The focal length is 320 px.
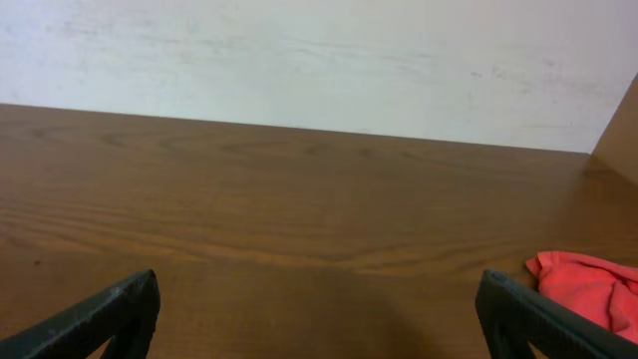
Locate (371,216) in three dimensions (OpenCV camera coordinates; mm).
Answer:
(68, 48, 399)

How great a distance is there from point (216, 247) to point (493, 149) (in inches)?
20.96

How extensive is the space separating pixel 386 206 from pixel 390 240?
0.215 ft

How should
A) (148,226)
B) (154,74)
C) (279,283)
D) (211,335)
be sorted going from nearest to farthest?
(211,335) < (279,283) < (148,226) < (154,74)

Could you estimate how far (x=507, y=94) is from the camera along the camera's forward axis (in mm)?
571

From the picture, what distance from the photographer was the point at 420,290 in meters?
0.308

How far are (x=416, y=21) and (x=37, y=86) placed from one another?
68.3 centimetres

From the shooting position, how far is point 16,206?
359mm

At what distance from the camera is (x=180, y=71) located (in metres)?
0.566

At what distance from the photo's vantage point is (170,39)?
540mm

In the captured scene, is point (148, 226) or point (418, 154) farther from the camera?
point (418, 154)

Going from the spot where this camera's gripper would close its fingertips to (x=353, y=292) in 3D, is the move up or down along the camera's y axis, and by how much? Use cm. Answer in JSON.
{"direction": "down", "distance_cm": 7.1}

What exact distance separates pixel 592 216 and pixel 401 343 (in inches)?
14.55

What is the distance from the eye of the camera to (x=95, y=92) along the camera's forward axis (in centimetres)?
59.2

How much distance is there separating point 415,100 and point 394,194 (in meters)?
0.223

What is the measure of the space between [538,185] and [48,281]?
24.77 inches

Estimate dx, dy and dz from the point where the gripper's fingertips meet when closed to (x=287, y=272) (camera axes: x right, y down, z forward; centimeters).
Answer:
(-2.7, 5.7, 21.9)

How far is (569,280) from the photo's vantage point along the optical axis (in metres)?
0.311

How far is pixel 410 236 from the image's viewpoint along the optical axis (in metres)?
0.374

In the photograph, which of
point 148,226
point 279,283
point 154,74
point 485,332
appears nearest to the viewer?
point 485,332

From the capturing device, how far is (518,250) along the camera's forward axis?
36.8 centimetres

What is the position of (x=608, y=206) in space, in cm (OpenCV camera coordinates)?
(42.5, 4.2, 46.5)

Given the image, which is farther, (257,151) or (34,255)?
(257,151)

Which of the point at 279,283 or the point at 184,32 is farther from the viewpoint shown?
the point at 184,32

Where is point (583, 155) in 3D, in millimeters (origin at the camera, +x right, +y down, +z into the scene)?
(518, -45, 620)

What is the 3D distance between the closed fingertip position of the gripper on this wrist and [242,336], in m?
0.192

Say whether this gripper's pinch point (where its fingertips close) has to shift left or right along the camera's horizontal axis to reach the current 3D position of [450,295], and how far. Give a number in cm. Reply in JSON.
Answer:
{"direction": "right", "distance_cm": 12.7}
